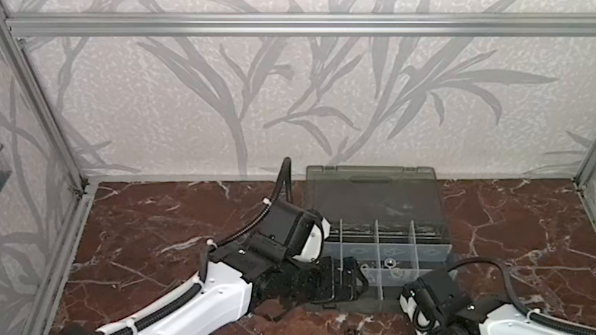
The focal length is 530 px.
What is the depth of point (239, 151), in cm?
123.0
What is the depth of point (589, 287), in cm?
106.3
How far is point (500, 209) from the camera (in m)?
1.194
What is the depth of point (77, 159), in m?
1.222
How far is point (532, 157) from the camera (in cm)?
124.9
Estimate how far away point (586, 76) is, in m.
1.083
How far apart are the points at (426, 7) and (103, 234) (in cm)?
79.7
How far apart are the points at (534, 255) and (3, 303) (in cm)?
105.3
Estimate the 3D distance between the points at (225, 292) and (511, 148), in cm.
89.5
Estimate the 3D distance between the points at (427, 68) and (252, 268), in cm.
64.7
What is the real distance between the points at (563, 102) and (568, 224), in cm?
26.2
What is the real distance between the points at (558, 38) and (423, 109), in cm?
28.5
